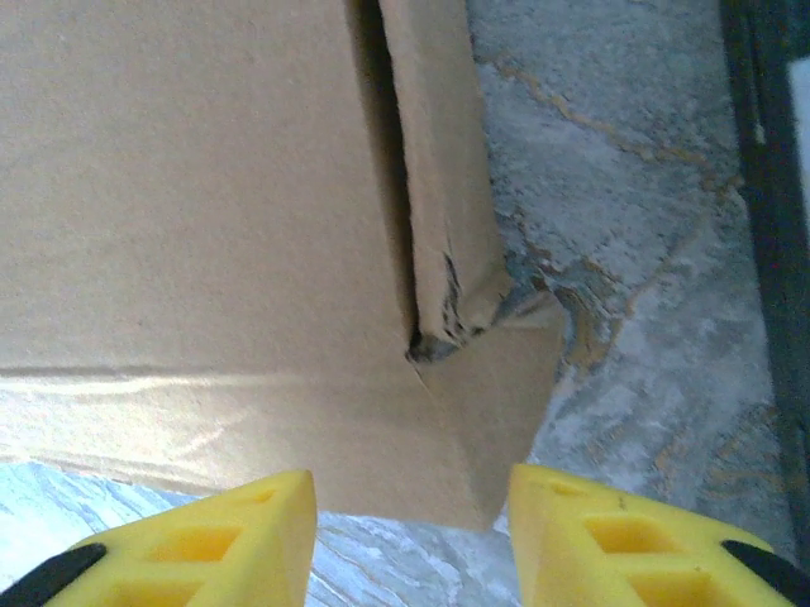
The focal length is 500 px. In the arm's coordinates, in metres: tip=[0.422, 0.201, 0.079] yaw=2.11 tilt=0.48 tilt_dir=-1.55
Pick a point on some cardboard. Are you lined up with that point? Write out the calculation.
Cardboard: at (352, 252)
Going straight down, the gripper lands at: (430, 466)
Offset right in the image ≈ -0.013 m
Offset up in the image ≈ 0.045 m
Image right, in the arm's axes = (cos(yaw), sin(yaw)) = (cos(2.11), sin(2.11)) = (-0.513, 0.858)
Image up, in the arm's axes = (-sin(yaw), cos(yaw)) = (-0.858, -0.513)
Move = offset right × image right + offset up × image up = -0.013 × (-0.513, 0.858) + 0.045 × (-0.858, -0.513) = (-0.032, -0.034) m
New position = tip + move = (0.422, 0.201) + (-0.032, -0.034) = (0.390, 0.167) m
Distance to move = √((-0.032)² + (-0.034)²) = 0.047 m
Lined up (within 0.02 m)? 0.047 ≥ 0.02, so no
